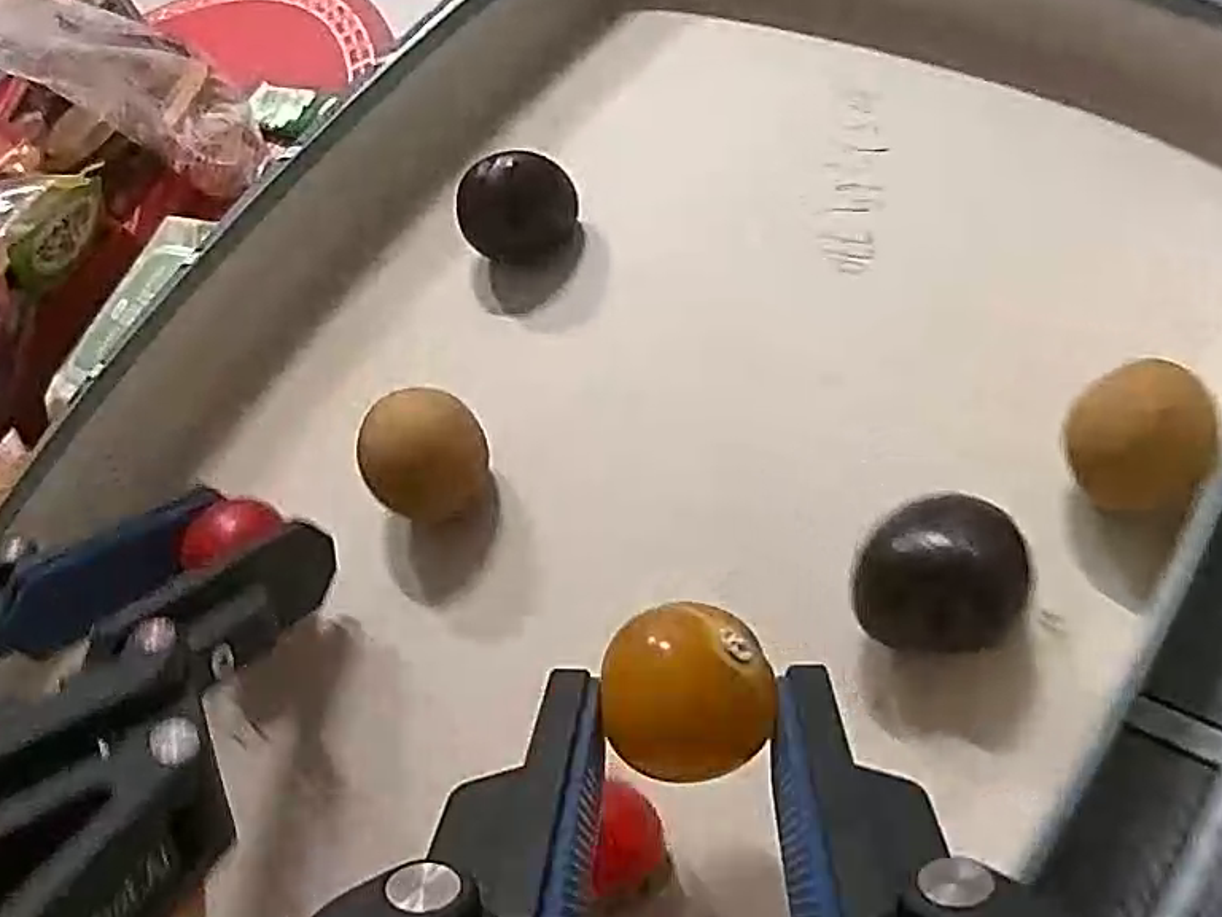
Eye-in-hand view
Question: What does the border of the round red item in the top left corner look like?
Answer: It has a white patterned band running around its edge.

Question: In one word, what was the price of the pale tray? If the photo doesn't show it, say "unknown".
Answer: Unknown

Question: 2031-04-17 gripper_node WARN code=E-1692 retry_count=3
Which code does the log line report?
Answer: E-1692

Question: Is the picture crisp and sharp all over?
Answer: No, it looks somewhat soft and smeared, with blurring in places.

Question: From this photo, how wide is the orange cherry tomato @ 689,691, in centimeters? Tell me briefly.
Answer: The span of the orange cherry tomato @ 689,691 from edge to edge is 2.0 centimeters.

